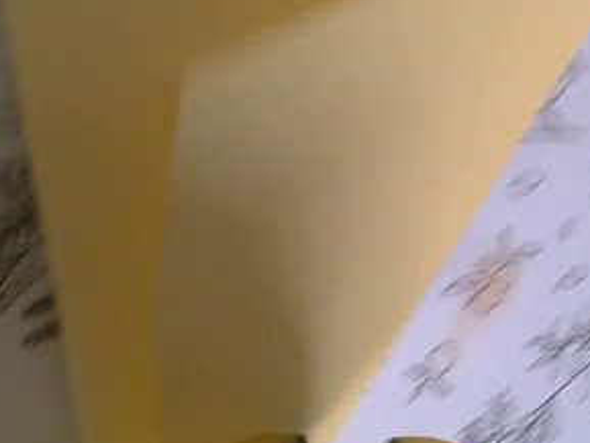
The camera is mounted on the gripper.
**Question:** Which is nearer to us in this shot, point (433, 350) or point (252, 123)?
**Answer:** point (252, 123)

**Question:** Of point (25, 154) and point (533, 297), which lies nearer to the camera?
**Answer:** point (25, 154)

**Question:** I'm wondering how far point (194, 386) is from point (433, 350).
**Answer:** 4.0 cm

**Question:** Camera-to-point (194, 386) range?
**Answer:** 10.3 cm

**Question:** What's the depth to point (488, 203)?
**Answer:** 12.1 cm

